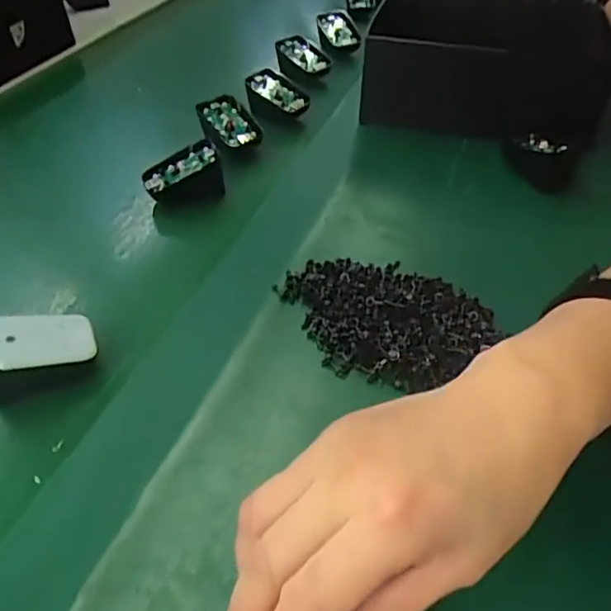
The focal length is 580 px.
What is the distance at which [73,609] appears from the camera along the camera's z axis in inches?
10.05

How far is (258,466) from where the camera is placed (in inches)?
12.48

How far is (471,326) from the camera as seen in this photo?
378mm

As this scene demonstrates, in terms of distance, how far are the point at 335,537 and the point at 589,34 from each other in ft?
1.89

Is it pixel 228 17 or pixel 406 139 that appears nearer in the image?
pixel 406 139

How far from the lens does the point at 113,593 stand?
261 mm

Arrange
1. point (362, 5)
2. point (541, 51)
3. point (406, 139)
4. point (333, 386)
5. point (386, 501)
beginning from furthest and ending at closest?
point (362, 5) > point (406, 139) > point (541, 51) > point (333, 386) > point (386, 501)

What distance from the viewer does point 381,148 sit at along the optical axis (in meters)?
0.64

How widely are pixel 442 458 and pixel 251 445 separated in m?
0.16

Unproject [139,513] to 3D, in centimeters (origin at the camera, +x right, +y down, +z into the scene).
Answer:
(-8.3, 10.5, 29.0)

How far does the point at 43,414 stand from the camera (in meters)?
0.34

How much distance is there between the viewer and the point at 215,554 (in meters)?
0.28

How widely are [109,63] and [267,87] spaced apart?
33.1 cm

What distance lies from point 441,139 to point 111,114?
507 millimetres

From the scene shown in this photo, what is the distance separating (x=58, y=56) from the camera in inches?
30.08

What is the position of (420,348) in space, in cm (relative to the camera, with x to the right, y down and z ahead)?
(7.2, 2.7, 36.1)

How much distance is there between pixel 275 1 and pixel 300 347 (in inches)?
38.08

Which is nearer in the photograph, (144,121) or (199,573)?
(199,573)

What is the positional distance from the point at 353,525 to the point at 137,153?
85.8 cm

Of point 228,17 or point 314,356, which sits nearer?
point 314,356

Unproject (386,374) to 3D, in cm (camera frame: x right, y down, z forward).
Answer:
(5.0, 4.3, 35.6)

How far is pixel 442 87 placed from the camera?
56.2cm

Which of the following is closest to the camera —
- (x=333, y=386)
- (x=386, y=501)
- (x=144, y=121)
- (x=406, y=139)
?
(x=386, y=501)
